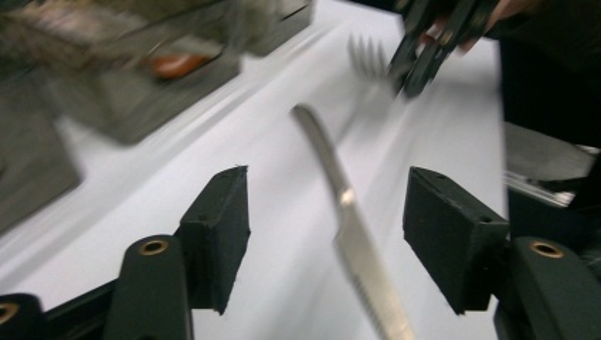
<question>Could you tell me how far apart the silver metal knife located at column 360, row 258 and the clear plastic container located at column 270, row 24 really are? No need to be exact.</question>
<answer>~0.27 m</answer>
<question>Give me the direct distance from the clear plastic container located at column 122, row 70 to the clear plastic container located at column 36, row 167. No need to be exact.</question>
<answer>Roughly 0.07 m.</answer>
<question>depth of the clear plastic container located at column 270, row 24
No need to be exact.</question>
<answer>I'd say 0.34 m.</answer>
